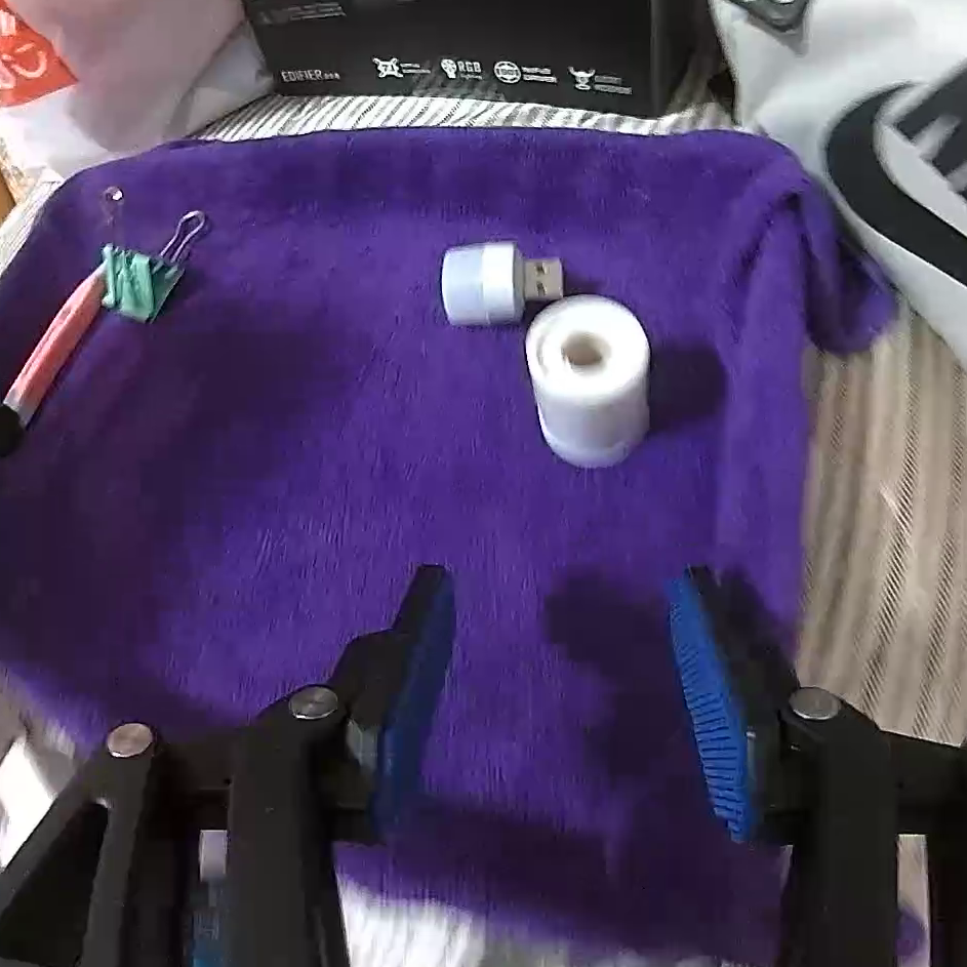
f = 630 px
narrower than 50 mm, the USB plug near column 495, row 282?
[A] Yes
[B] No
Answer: [A] Yes
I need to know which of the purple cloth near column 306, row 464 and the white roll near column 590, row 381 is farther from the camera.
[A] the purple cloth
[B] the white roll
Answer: [A] the purple cloth
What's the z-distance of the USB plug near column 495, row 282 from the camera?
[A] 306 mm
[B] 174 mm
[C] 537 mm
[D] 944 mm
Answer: [B] 174 mm
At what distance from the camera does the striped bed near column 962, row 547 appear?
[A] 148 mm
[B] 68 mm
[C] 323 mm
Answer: [A] 148 mm
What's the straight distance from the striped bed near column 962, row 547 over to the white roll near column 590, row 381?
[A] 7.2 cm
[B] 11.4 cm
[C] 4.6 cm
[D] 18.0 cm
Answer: [B] 11.4 cm
